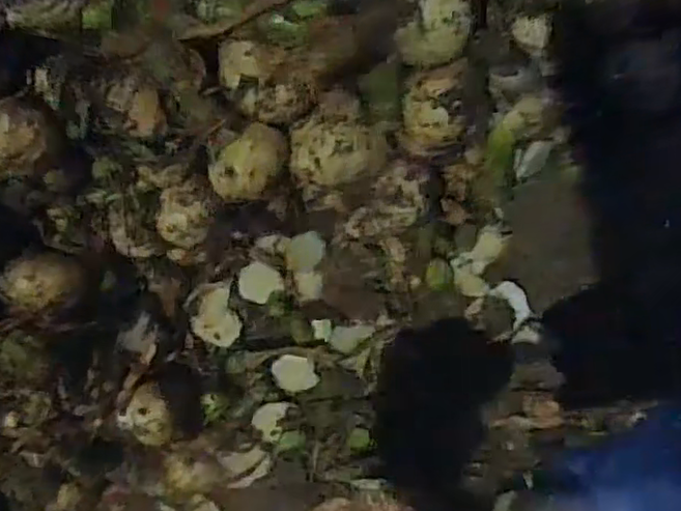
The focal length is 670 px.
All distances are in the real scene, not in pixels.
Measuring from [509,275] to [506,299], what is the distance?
0.75 inches

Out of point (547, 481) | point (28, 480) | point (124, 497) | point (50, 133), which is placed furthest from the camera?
point (124, 497)

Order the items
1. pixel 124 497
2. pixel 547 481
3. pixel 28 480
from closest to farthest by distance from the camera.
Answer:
pixel 547 481, pixel 28 480, pixel 124 497

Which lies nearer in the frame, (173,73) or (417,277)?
(173,73)

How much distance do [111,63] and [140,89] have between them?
1.9 cm

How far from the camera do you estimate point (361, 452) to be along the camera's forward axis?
48.0 centimetres

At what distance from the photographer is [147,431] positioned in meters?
0.445

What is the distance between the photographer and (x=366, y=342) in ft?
1.551

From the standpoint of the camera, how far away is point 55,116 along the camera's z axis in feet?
1.114

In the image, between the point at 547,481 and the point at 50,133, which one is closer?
the point at 547,481

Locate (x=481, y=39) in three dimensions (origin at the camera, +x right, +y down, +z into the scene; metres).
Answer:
(0.087, -0.135, 0.431)

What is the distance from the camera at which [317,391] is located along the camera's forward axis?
19.03 inches

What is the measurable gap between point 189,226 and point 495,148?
0.198 m

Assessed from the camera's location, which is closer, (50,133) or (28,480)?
(50,133)

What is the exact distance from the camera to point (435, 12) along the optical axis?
0.337 metres

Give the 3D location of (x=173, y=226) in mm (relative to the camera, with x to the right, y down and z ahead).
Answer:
(-99, -17, 390)

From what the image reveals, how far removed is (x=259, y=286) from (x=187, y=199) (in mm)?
122

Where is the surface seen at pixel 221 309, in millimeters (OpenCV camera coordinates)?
(-89, 40, 488)

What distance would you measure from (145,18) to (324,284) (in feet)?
0.734

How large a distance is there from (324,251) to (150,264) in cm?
12.5

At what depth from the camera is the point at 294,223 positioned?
1.560ft

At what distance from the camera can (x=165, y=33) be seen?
0.337 m

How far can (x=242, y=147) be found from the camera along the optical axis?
360 millimetres
